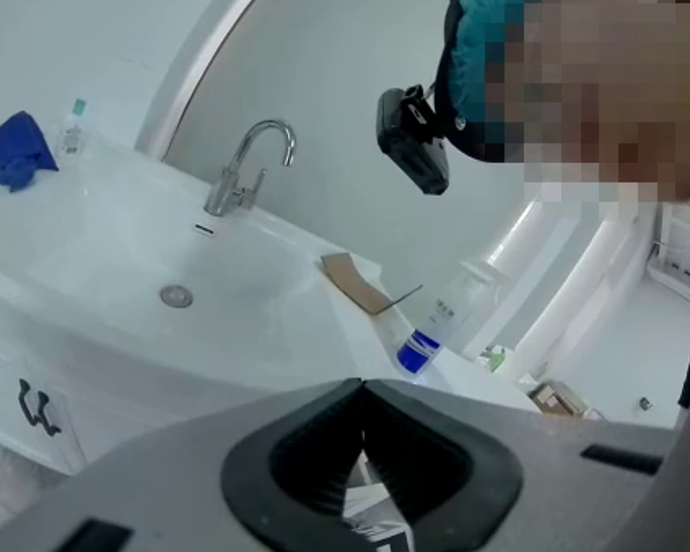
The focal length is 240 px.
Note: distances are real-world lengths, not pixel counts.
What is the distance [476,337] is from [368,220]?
0.940 m

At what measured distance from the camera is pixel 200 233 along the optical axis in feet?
1.596

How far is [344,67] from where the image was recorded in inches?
24.48

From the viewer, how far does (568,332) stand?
6.887 ft

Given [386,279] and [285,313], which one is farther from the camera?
[386,279]

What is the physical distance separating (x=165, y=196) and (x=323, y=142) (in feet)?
1.625

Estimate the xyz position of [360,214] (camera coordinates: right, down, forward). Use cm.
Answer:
(5.7, -23.3, 90.2)

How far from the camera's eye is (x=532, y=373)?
2.292 m

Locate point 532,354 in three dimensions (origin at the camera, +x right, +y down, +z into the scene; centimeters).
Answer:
(161.3, 70.6, 176.0)

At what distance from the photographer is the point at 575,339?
2030 mm

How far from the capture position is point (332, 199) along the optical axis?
0.844m

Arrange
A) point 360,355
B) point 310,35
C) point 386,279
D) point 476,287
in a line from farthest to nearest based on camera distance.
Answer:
point 386,279, point 310,35, point 360,355, point 476,287

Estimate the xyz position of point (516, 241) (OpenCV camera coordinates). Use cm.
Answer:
(96.8, -18.4, 119.6)

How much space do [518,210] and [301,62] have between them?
124.6 centimetres

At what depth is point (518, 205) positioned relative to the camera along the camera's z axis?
1112 mm

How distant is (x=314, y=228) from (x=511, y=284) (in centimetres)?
108.5

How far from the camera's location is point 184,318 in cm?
31.1

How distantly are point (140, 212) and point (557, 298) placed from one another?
8.466ft

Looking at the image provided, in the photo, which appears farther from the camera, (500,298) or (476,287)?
(500,298)

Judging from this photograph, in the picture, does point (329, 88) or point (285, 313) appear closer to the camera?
point (285, 313)

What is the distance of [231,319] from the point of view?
0.360m

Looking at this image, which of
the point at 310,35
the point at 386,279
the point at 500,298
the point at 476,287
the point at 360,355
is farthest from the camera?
the point at 500,298

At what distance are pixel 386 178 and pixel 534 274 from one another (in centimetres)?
102.7
